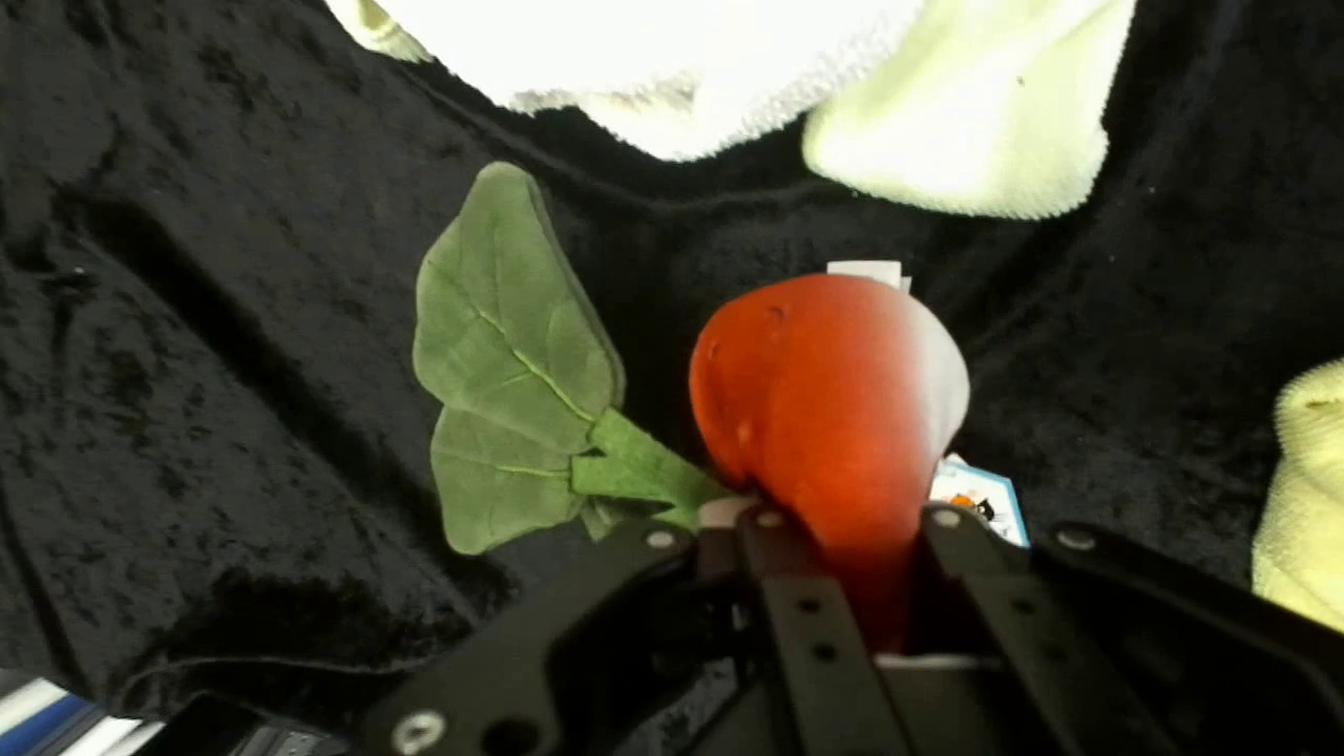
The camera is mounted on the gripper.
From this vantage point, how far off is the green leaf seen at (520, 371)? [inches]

About 8 inches

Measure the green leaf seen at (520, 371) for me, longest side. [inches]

About 4 inches

